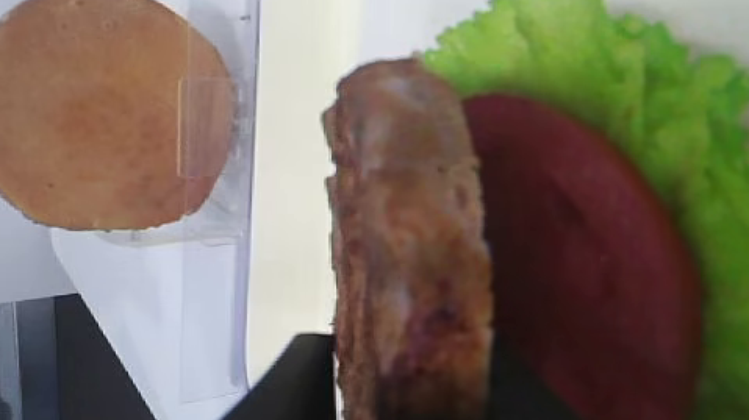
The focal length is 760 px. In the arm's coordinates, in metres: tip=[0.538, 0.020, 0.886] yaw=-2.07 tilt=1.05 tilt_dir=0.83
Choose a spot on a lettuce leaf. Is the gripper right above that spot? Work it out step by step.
Lettuce leaf: at (746, 195)
Spot straight below the gripper: (547, 340)
Gap right in the image ~ 0.032 m
Gap up in the image ~ 0.030 m
Image right, in the arm's axes = (cos(yaw), sin(yaw)) = (cos(-2.07), sin(-2.07)) = (-0.479, -0.878)
Image up, in the arm's axes = (-sin(yaw), cos(yaw)) = (0.878, -0.479)
Move = gap right * image right + gap up * image up = 0.032 * (-0.479, -0.878) + 0.030 * (0.878, -0.479) = (0.011, -0.042) m
New position = tip + move = (0.538, 0.020) + (0.011, -0.042) = (0.549, -0.022) m
Length of the move = sqrt(0.011**2 + (-0.042)**2) = 0.043 m
Lined up (within 0.02 m)? 0.043 >= 0.02, so no
